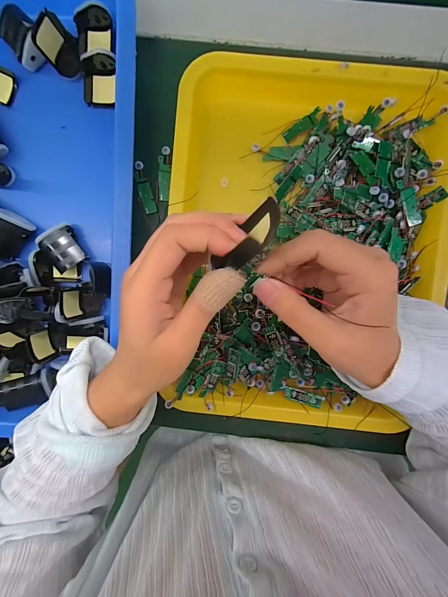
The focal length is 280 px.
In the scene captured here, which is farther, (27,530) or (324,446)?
(324,446)

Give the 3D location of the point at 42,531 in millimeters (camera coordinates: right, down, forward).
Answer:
(-138, 177, 218)

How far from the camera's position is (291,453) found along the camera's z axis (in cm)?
26.8

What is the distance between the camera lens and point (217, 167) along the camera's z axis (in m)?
0.278

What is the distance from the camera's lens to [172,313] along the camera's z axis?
161mm

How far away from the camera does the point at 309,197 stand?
275 millimetres

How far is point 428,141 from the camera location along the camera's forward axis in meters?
0.264

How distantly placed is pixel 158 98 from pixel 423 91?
24.4 cm

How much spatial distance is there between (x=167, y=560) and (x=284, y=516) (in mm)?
88

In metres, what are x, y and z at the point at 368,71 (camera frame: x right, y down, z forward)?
(0.128, -0.202, 0.246)

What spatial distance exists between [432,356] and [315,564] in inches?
5.96

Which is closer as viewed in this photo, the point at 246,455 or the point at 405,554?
the point at 405,554

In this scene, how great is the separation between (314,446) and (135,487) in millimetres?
186

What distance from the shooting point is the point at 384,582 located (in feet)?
0.584

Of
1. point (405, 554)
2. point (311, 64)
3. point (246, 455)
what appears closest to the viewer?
point (405, 554)

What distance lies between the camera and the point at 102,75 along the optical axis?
0.888ft

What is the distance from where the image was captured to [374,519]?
0.666 feet

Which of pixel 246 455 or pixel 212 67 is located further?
pixel 246 455

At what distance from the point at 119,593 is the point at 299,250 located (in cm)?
24.8

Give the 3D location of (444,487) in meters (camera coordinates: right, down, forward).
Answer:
(0.173, 0.147, 0.225)

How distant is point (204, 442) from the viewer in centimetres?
31.9

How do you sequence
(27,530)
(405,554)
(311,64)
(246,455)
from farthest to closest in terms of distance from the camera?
1. (246,455)
2. (311,64)
3. (27,530)
4. (405,554)

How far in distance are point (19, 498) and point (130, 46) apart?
0.379m
